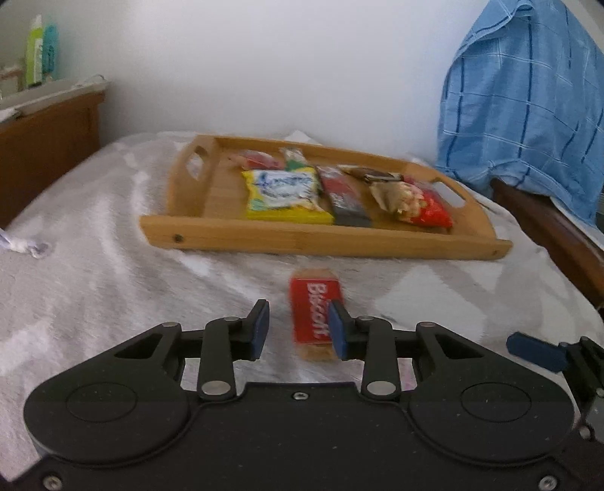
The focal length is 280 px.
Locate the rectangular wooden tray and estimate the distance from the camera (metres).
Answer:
[302, 238], 0.216 metres

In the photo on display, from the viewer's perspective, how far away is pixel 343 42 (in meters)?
0.52

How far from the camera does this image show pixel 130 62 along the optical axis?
470mm

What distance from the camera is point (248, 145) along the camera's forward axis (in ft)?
1.32

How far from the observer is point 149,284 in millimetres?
177

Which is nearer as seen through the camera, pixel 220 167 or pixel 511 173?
pixel 220 167

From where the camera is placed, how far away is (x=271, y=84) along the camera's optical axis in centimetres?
56.3

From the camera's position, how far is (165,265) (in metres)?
0.19

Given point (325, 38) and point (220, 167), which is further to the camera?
point (325, 38)

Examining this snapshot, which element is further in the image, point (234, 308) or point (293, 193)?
point (293, 193)

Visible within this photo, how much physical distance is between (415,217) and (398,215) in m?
0.02

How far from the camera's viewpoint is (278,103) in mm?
589

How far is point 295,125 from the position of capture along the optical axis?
623mm

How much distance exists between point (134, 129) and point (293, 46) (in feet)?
1.38

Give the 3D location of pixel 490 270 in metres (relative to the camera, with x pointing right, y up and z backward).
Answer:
(0.210, -0.033, -0.257)

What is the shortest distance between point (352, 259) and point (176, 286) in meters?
0.14

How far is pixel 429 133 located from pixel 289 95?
14.75 inches

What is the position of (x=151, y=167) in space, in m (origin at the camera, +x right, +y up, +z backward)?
(-0.196, 0.097, -0.329)
